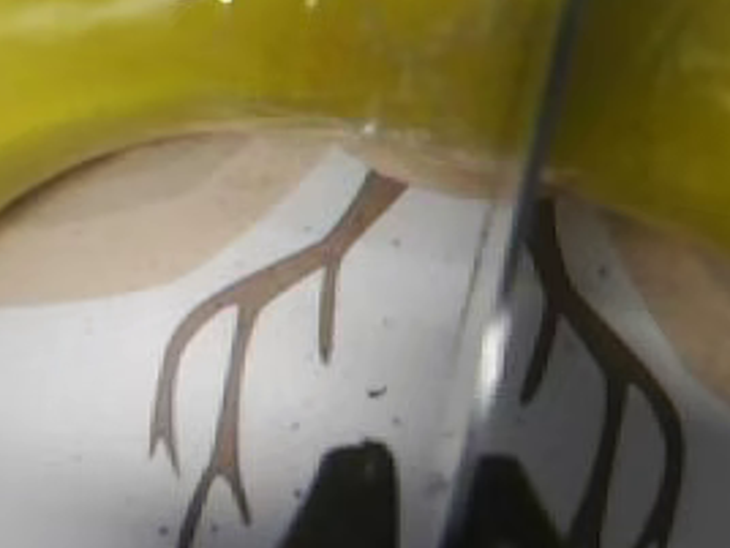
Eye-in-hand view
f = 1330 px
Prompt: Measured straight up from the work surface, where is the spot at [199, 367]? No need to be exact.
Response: It's 0 millimeters up.

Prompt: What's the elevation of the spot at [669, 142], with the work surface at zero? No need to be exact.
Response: It's 22 millimeters up.

